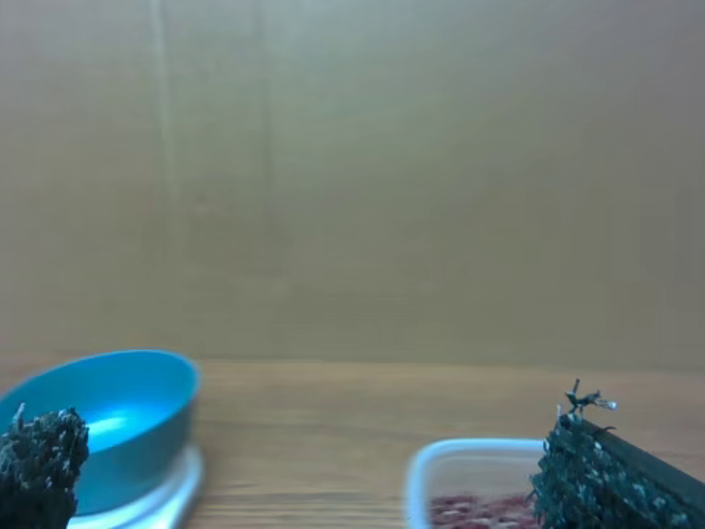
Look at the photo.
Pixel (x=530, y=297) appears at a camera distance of 23.8 inches.
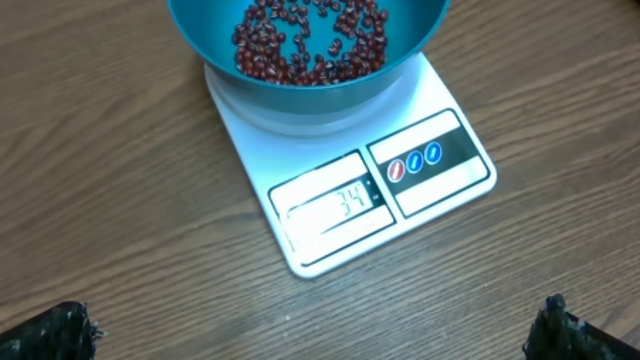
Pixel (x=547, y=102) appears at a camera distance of 13.6 inches.
